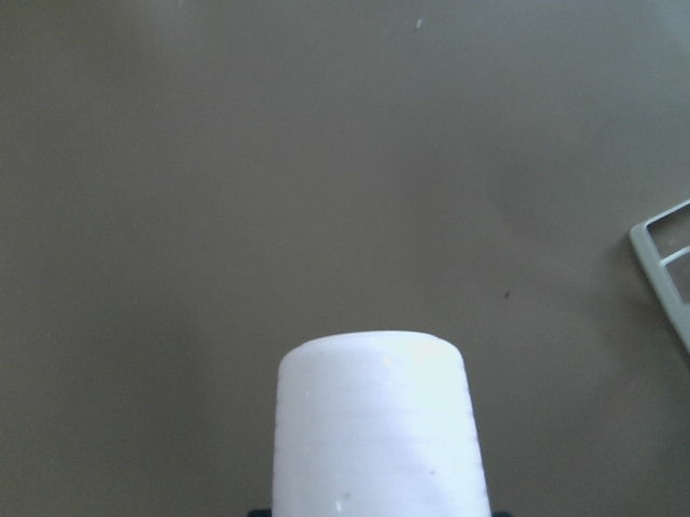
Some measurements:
If I'm looking through this camera, how far away is the spot at 166,472? Reply in plain English.
Somewhere near 29.0 cm.
Tell me how far it is between the spot at 166,472 and the spot at 312,187. Reply in plain English.
Best guess: 19.4 cm.
Estimate the distance from the camera to the spot at 576,38. Reply in plain English.
Close to 37.2 cm.
I need to know: is the spot at 668,91 over 18 cm from the camera?
yes
